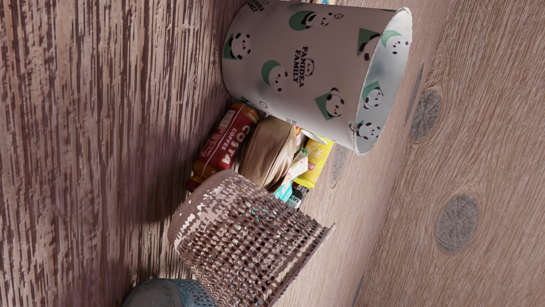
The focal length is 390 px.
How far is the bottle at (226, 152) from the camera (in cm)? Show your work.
Edge pixels: (247, 104), (190, 192)
Real size ~ 18.0 cm
Size in pixels = sqrt((247 - 190)**2 + (192 - 104)**2) = 105 px
Distance = focal length * real size / size in pixels = 390 * 18.0 / 105 = 66.9 cm
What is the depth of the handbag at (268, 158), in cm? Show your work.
Edge pixels: (285, 121), (254, 183)
Real size ~ 13.2 cm
Size in pixels = sqrt((285 - 254)**2 + (183 - 121)**2) = 69 px
Distance = focal length * real size / size in pixels = 390 * 13.2 / 69 = 74.6 cm
